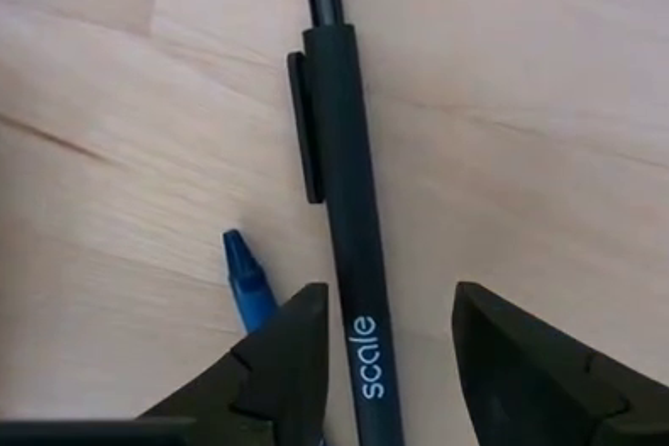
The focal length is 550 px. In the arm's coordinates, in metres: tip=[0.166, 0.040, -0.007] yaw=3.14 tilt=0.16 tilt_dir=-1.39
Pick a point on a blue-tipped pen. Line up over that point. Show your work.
Blue-tipped pen: pixel (243, 265)
Where the gripper would land: (386, 306)
Gap right in the image ~ -0.030 m
Gap up in the image ~ 0.008 m
Image right, in the arm's axes = (cos(yaw), sin(yaw)) = (cos(3.14), sin(3.14)) = (-1.000, 0.002)
Image up, in the arm's axes = (-sin(yaw), cos(yaw)) = (-0.002, -1.000)
Move = gap right * image right + gap up * image up = -0.030 * (-1.000, 0.002) + 0.008 * (-0.002, -1.000) = (0.030, -0.008) m
Goal = tip + move = (0.166, 0.040) + (0.030, -0.008) = (0.196, 0.032) m
Distance to move = sqrt(0.030**2 + (-0.008)**2) = 0.031 m
Already lined up (within 0.02 m)? 0.031 >= 0.02, so no
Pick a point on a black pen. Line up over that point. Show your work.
Black pen: pixel (349, 228)
Where the gripper would land: (386, 306)
Gap right in the image ~ -0.007 m
Gap up in the image ~ 0.017 m
Image right, in the arm's axes = (cos(yaw), sin(yaw)) = (cos(3.14), sin(3.14)) = (-1.000, 0.002)
Image up, in the arm's axes = (-sin(yaw), cos(yaw)) = (-0.002, -1.000)
Move = gap right * image right + gap up * image up = -0.007 * (-1.000, 0.002) + 0.017 * (-0.002, -1.000) = (0.007, -0.017) m
Goal = tip + move = (0.166, 0.040) + (0.007, -0.017) = (0.173, 0.023) m
Distance to move = sqrt(0.007**2 + (-0.017)**2) = 0.018 m
Already lined up (within 0.02 m)? 0.018 < 0.02, so yes
